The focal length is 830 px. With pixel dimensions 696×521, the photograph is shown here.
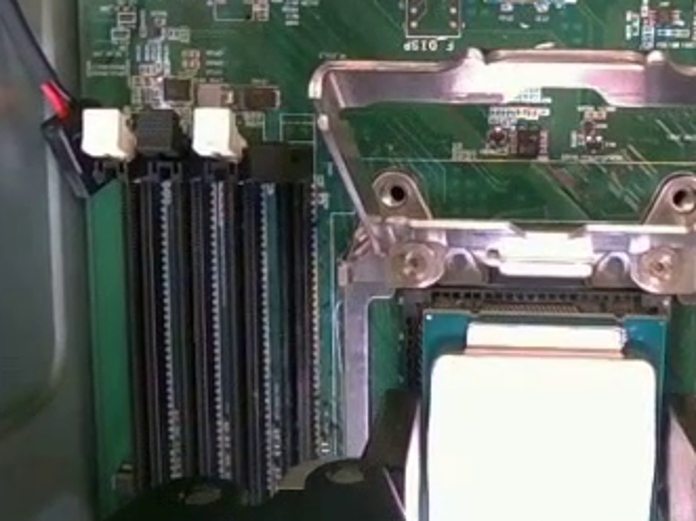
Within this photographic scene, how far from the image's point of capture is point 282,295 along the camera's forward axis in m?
0.171

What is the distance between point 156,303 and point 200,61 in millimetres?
49

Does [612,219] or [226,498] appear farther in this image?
[612,219]

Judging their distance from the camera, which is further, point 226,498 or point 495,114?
point 495,114

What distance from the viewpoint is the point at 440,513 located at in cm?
15.7

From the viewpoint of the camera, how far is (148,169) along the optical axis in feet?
0.521

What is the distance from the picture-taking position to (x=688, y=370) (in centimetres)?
15.7

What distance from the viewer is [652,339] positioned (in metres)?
0.150

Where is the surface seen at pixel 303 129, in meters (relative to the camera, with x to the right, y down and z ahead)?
(-0.009, -0.026, 0.166)

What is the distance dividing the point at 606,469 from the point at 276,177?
0.079 meters

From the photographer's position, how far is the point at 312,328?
17.2cm

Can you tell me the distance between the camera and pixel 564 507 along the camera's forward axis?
15.0cm

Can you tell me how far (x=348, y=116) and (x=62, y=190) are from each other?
0.191 feet

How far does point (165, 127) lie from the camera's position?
5.97 inches

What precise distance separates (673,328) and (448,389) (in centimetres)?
4.6

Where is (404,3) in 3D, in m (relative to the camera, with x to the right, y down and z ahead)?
(0.011, -0.050, 0.157)

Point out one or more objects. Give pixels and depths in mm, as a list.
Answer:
- cpu (541,459): 148 mm

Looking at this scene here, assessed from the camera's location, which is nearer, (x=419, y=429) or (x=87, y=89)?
(x=419, y=429)
